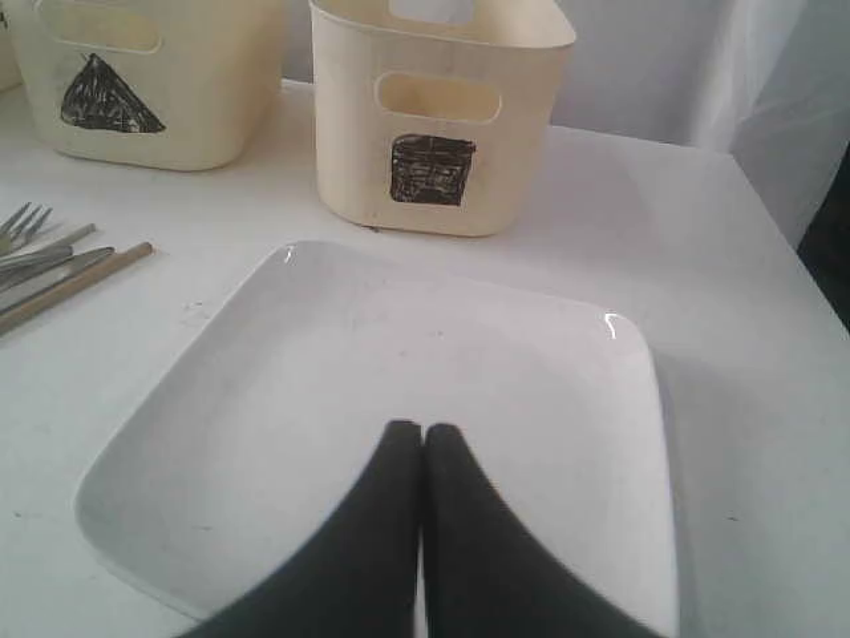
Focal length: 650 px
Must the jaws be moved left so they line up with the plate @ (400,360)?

Yep.

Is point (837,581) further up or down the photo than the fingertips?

Down.

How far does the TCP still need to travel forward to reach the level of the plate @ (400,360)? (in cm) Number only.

23.5

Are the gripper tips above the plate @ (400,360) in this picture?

Nope.

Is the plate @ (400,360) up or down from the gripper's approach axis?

down

